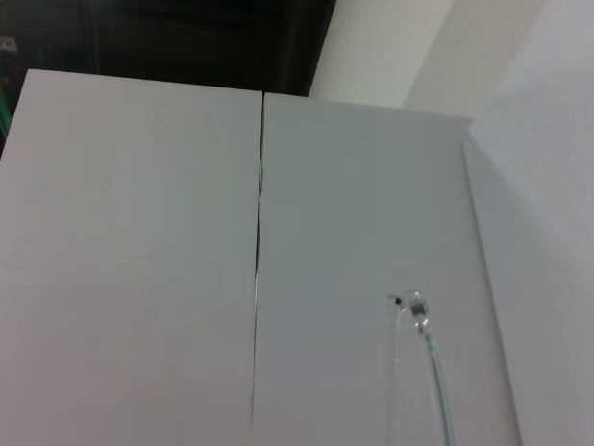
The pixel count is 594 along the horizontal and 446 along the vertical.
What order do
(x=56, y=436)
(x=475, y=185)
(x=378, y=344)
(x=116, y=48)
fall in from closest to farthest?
(x=56, y=436) < (x=378, y=344) < (x=475, y=185) < (x=116, y=48)

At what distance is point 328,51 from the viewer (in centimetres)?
323.6

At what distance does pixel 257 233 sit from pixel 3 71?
3331mm

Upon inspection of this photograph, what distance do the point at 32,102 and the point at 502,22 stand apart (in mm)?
1021

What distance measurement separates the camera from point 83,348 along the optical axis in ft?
2.464

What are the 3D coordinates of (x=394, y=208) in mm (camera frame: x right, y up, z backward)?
(160, 25, -953)

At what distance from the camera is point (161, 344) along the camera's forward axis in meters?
0.771

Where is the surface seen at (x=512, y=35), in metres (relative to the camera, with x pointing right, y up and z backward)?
(0.480, 0.419, -1.299)

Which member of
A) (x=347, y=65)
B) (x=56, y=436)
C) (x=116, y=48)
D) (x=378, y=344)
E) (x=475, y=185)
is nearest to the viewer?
(x=56, y=436)

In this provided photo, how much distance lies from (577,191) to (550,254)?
0.093m

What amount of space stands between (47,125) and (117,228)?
22.2 centimetres

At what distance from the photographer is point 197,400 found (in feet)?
2.443

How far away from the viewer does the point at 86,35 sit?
3.477 meters

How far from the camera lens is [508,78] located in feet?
3.040

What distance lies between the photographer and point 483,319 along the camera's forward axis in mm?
884

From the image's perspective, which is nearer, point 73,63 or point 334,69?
point 334,69

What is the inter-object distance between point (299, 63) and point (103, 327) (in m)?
3.121

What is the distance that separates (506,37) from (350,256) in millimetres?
754

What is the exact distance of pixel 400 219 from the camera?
943 mm

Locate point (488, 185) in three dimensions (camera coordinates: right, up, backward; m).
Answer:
(0.315, 0.063, -0.956)

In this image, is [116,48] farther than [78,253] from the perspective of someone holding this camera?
Yes

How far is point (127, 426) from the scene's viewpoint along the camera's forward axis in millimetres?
715

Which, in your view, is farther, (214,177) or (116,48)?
(116,48)
